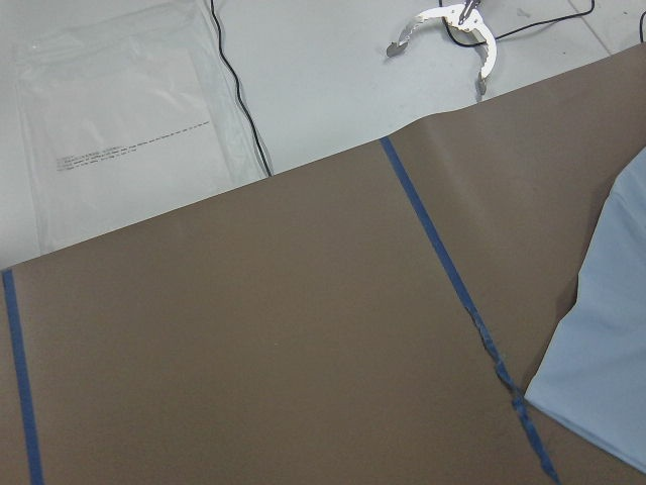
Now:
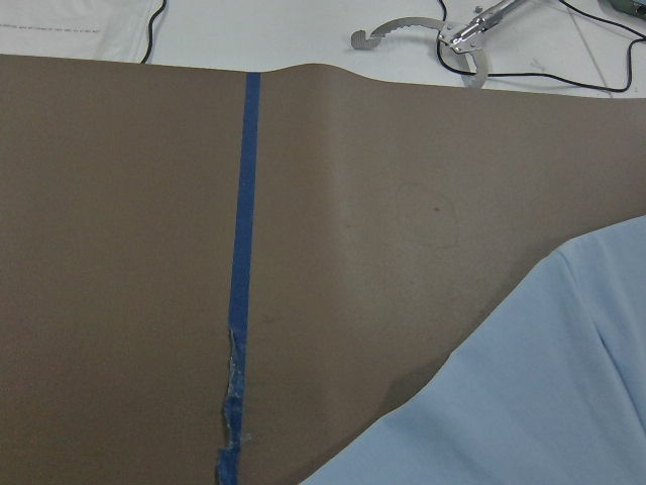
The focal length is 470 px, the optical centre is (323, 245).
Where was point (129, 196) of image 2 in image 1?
[368, 255]
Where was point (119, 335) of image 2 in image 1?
[415, 333]
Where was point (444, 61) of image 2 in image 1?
[456, 39]
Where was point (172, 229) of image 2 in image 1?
[402, 265]
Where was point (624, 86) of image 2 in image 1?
[590, 7]
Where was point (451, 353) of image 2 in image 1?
[579, 274]
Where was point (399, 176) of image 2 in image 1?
[504, 177]
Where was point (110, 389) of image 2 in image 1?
[428, 359]
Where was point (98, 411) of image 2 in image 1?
[430, 372]
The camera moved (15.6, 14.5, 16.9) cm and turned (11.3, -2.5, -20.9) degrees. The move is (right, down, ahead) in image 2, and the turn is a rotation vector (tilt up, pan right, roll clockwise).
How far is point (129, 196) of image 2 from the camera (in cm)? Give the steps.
In image 1: (368, 255)
Lens distortion: small
Without the rotation = (368, 255) rotated by (-11.3, 2.5, 20.9) degrees = (366, 367)
Parallax in x = 366 - 129 = 237 px
Pixels from centre = 366 - 323 = 43 px
Depth = (focal length * move right - pixels from centre * move ahead) / parallax = (470 * 15.6 - 43 * 16.9) / 237 = (7332 - 726.7) / 237 = 6605.3 / 237 = 27.9 cm
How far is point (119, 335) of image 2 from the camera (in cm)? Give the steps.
In image 1: (415, 333)
Lens distortion: small
Without the rotation = (415, 333) rotated by (-11.3, 2.5, 20.9) degrees = (385, 467)
Parallax in x = 385 - 119 = 266 px
Pixels from centre = 385 - 323 = 62 px
Depth = (focal length * move right - pixels from centre * move ahead) / parallax = (470 * 15.6 - 62 * 16.9) / 266 = (7332 - 1047.8) / 266 = 6284.2 / 266 = 23.6 cm
